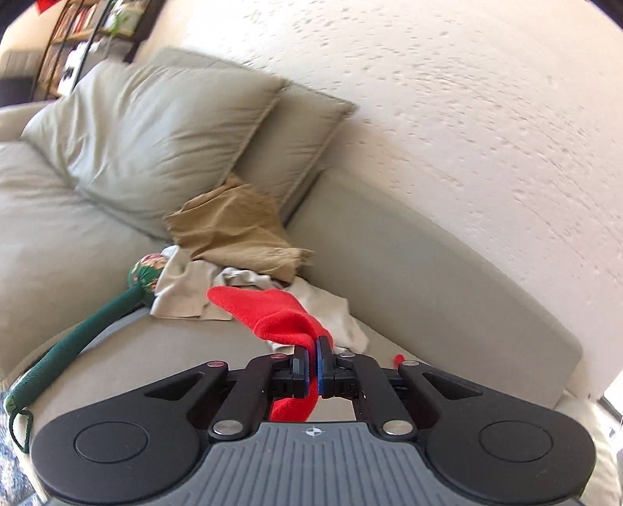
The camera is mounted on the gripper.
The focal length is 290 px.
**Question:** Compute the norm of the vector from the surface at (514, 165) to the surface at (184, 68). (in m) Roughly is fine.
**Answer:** About 0.92m, straight-line.

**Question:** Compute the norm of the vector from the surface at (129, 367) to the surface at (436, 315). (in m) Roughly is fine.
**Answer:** About 0.59m, straight-line.

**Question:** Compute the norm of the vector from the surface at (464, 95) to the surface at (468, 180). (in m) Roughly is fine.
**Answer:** About 0.23m, straight-line.

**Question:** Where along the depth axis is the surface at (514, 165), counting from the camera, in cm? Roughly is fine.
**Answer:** Its depth is about 58cm.

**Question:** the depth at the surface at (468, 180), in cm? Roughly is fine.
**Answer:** Its depth is about 64cm.

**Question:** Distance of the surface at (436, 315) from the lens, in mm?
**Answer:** The camera is 601mm from the surface at (436, 315).

